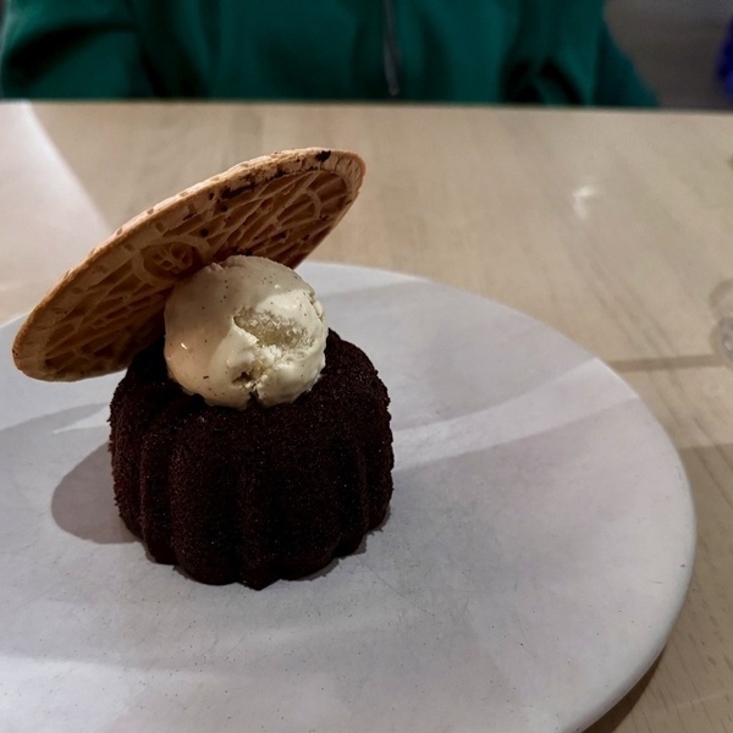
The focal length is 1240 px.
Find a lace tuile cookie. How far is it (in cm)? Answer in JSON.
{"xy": [178, 251], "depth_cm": 33.0}
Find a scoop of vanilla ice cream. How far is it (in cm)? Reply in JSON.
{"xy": [244, 332], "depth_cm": 33.4}
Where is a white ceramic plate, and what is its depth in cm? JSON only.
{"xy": [286, 662], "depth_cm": 31.6}
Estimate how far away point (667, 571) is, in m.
0.331
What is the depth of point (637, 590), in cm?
32.7
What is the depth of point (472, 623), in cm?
32.4
